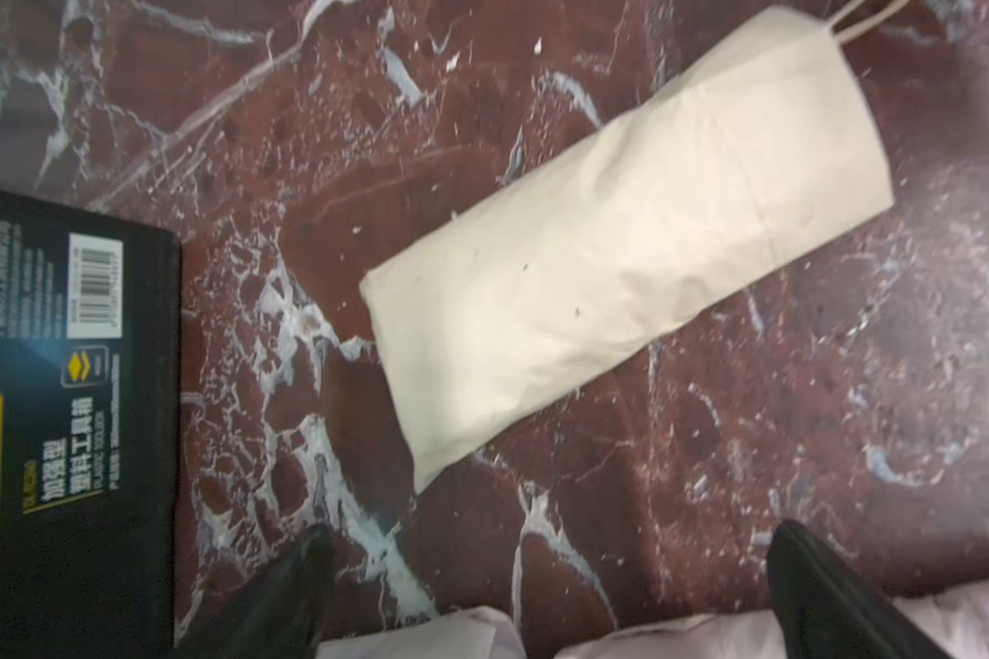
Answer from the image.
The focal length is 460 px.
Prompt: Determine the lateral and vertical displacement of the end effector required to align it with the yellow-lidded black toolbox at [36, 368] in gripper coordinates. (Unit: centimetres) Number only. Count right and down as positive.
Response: (-20.2, 2.3)

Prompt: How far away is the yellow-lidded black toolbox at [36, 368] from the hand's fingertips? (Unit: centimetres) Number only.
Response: 22.0

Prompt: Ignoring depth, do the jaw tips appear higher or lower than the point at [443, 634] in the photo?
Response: higher

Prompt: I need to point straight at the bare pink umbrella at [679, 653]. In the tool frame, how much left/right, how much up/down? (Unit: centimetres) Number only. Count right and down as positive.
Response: (3.7, 6.2)

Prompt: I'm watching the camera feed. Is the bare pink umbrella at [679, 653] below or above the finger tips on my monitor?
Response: below

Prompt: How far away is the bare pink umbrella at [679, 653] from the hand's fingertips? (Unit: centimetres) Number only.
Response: 7.2

